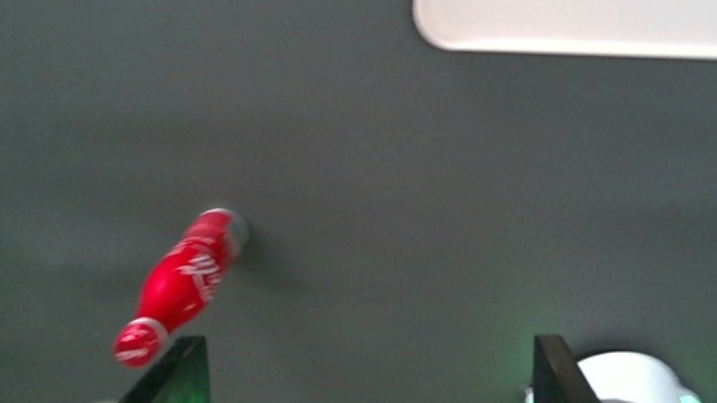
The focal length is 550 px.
Prompt: For a two-finger grasp, how wide is the bottle?
1. 0.01 meters
2. 0.05 meters
3. 0.02 meters
4. 0.11 meters
Response: 2

Prompt: What's the distance from my viewpoint to the bottle?
1. 0.45 meters
2. 0.77 meters
3. 0.26 meters
4. 0.15 meters
Response: 1

